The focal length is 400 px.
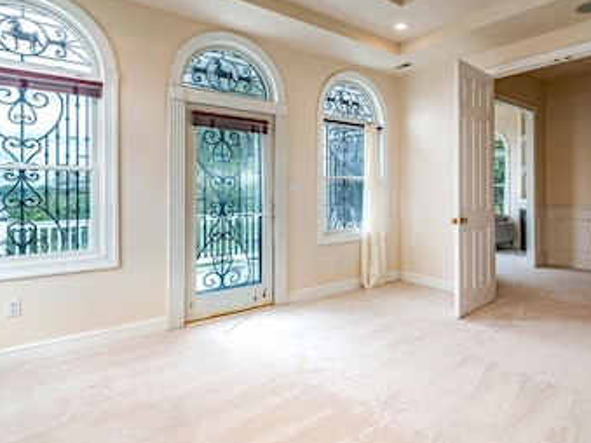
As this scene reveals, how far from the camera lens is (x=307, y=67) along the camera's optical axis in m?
4.36

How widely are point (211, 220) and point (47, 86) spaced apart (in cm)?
158

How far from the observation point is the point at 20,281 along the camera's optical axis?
3233mm

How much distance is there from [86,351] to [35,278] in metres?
0.64

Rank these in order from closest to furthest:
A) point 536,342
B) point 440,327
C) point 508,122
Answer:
1. point 536,342
2. point 440,327
3. point 508,122

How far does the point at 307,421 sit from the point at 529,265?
511 cm

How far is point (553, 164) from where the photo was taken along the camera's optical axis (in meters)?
5.72

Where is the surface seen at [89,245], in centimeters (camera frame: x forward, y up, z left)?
(352, -17, 153)

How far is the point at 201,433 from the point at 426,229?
3.51 meters

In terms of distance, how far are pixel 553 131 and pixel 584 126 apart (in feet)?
1.56

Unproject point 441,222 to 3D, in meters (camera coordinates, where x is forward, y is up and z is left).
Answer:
(4.55, -0.01, -1.83)

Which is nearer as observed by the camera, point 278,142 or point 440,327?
point 440,327

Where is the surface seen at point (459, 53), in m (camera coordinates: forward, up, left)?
(4.06, 1.90, -1.87)

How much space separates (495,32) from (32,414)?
443 centimetres

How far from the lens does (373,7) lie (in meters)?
3.46

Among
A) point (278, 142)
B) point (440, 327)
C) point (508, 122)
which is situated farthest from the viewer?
point (508, 122)

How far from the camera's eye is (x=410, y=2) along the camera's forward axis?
3.30 meters

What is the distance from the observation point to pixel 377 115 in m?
4.95

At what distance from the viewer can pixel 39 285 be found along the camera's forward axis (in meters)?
3.29

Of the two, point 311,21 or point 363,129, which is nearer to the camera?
point 311,21

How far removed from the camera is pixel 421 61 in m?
4.44

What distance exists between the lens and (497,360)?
8.47ft
